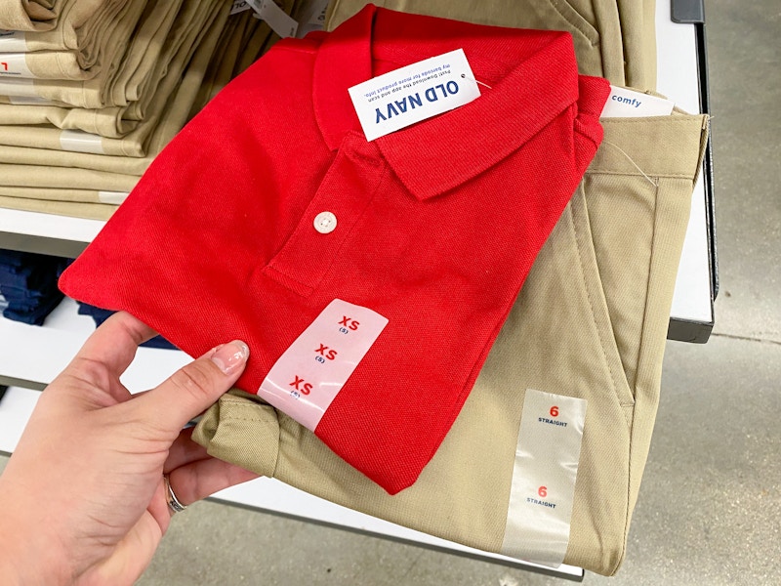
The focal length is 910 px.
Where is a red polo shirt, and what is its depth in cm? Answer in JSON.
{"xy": [385, 213], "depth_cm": 44.4}
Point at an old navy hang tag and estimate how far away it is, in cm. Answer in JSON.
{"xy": [414, 94], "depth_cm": 46.0}
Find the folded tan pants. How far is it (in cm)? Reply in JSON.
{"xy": [541, 351], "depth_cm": 44.3}
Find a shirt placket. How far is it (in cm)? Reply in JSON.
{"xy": [329, 217], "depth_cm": 44.1}
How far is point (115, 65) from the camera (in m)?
0.486
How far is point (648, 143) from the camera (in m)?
0.456
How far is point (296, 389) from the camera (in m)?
0.408
